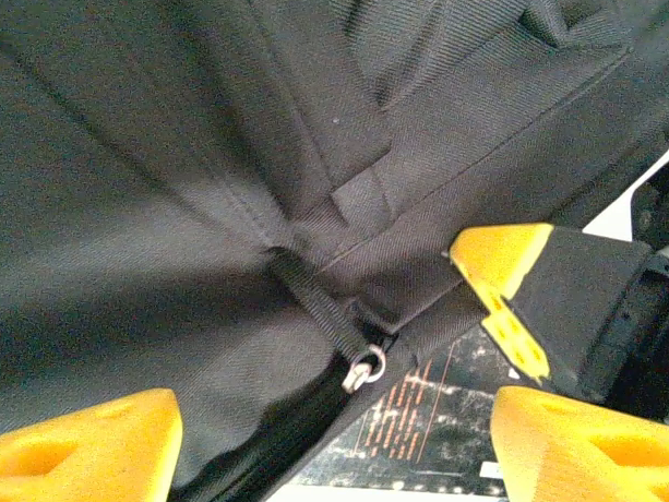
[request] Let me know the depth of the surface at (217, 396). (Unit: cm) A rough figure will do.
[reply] 14 centimetres.
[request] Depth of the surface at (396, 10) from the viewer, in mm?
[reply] 142 millimetres.
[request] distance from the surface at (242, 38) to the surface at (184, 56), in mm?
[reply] 20 millimetres.
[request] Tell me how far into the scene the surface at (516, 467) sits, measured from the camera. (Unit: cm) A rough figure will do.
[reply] 8 centimetres.
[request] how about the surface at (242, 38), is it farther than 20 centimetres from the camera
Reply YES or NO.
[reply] NO.
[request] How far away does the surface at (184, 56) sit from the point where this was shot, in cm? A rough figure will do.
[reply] 12 centimetres.
